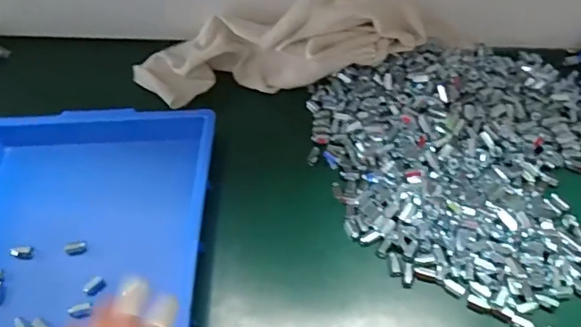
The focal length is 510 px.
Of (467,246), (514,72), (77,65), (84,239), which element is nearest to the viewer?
(467,246)

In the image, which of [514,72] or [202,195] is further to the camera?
[514,72]

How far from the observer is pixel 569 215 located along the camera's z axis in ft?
1.786

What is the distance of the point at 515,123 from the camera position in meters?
0.606

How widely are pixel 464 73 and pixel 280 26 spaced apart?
24.1cm

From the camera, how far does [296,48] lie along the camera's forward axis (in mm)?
669

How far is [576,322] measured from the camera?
0.489 metres

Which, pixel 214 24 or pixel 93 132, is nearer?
pixel 93 132

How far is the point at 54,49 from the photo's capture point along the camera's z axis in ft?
2.559

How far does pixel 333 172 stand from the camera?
61.4cm

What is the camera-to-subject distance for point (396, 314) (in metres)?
0.515

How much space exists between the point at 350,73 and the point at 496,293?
1.090ft

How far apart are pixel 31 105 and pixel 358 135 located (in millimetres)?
489

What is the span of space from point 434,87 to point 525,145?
12.7 centimetres

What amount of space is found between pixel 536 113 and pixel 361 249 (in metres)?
0.280

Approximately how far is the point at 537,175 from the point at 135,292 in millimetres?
451

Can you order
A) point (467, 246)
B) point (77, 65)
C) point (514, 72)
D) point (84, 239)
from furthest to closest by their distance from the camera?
point (77, 65) → point (514, 72) → point (84, 239) → point (467, 246)

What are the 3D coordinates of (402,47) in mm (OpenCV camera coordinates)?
(147, -152, 662)

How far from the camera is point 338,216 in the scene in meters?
0.583

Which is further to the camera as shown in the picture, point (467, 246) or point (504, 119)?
point (504, 119)

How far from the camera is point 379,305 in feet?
1.721

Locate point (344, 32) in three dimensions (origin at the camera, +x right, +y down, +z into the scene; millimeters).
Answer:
(69, -166, 642)

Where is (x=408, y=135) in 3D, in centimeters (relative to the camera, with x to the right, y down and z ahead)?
(14.1, -3.4, 60.5)
